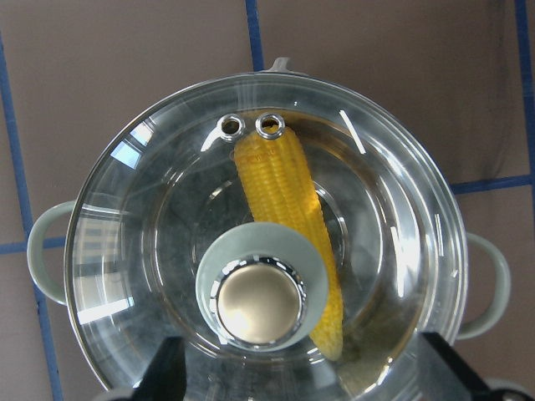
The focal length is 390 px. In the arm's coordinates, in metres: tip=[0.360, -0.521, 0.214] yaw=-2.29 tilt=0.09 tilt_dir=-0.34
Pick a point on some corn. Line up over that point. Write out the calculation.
Corn: at (273, 171)
Going straight down, the gripper lands at: (297, 325)
Offset right in the picture ≈ -0.013 m
Offset up in the picture ≈ 0.078 m
Picture right, in the arm's axes = (cos(yaw), sin(yaw)) = (cos(-2.29), sin(-2.29)) = (-0.659, -0.752)
Picture up, in the arm's axes = (-sin(yaw), cos(yaw)) = (0.752, -0.659)
Move = offset right · picture right + offset up · picture up = -0.013 · (-0.659, -0.752) + 0.078 · (0.752, -0.659) = (0.067, -0.042) m
Goal = tip + move = (0.360, -0.521) + (0.067, -0.042) = (0.427, -0.563) m
Length of the move = √(0.067² + (-0.042)²) = 0.079 m
Lined up before the move (within 0.02 m)? 0.079 ≥ 0.02, so no
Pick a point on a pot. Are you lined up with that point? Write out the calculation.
Pot: at (170, 254)
Going straight down, the gripper lands at: (297, 325)
Offset right in the picture ≈ -0.097 m
Offset up in the picture ≈ 0.016 m
Picture right, in the arm's axes = (cos(yaw), sin(yaw)) = (cos(-2.29), sin(-2.29)) = (-0.659, -0.752)
Picture up, in the arm's axes = (-sin(yaw), cos(yaw)) = (0.752, -0.659)
Move = offset right · picture right + offset up · picture up = -0.097 · (-0.659, -0.752) + 0.016 · (0.752, -0.659) = (0.076, 0.062) m
Goal = tip + move = (0.360, -0.521) + (0.076, 0.062) = (0.436, -0.459) m
Length of the move = √(0.076² + 0.062²) = 0.098 m
Lined up (within 0.02 m)? 0.098 ≥ 0.02, so no
